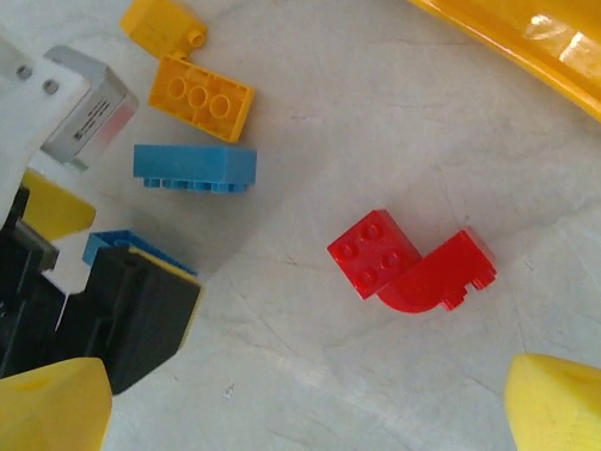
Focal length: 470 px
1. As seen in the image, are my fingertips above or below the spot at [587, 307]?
below
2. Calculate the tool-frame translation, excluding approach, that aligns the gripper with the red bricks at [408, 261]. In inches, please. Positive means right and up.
1.9, -1.8
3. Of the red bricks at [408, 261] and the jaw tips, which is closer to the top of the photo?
the red bricks at [408, 261]
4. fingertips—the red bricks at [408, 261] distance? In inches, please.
5.1
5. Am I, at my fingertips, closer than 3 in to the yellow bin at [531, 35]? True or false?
false
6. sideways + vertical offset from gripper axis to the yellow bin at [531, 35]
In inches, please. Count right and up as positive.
3.4, 2.0
